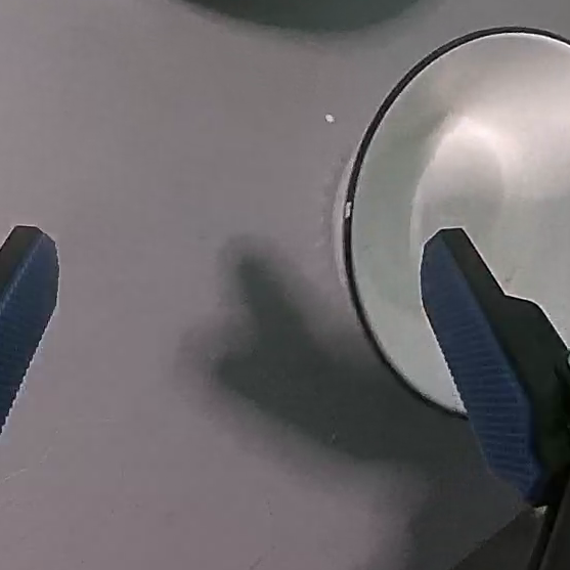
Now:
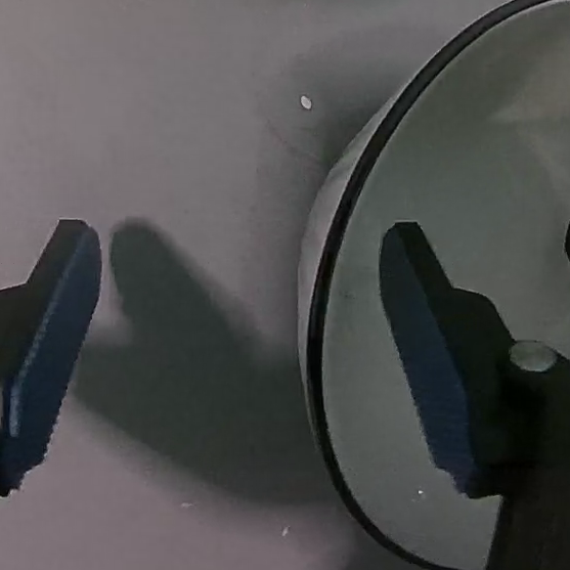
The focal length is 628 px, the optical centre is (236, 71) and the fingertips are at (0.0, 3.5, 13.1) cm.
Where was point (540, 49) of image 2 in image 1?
[483, 73]
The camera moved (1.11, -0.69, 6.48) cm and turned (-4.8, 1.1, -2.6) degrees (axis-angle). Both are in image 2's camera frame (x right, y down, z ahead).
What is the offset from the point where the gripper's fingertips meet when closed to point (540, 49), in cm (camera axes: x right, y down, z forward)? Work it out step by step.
In image 1: (483, 73)
Lens distortion: too large to triangulate
Depth by eye ~ 11.4 cm
Right of the camera ~ 6.0 cm
Down from the camera ~ -0.4 cm
Offset = (right, down, depth) - fingertips = (6.0, -0.4, 11.4) - (0.0, 3.5, 13.1) = (6.0, -3.9, -1.7) cm
Between the fingers? no
